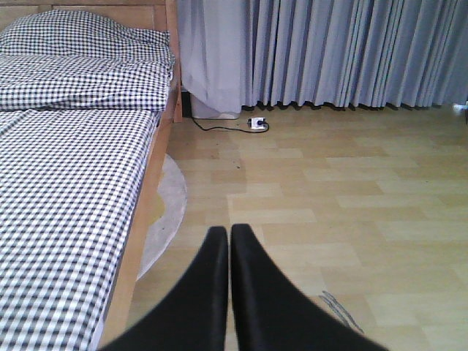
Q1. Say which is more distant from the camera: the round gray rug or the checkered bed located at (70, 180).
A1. round gray rug

